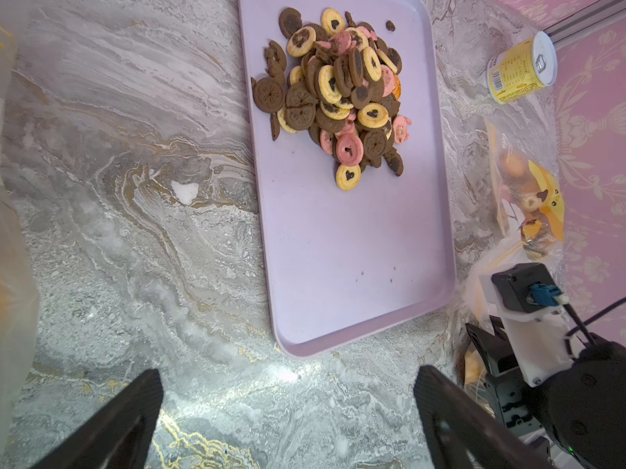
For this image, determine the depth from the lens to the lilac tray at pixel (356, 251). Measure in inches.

around 11.8in

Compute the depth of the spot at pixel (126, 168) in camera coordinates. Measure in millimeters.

around 187mm

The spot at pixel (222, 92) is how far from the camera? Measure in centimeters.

around 22.8cm

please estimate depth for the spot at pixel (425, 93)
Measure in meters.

around 0.371m

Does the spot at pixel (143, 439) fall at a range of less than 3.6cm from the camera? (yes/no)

no

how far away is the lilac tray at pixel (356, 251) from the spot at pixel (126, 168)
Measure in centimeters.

around 23.0cm

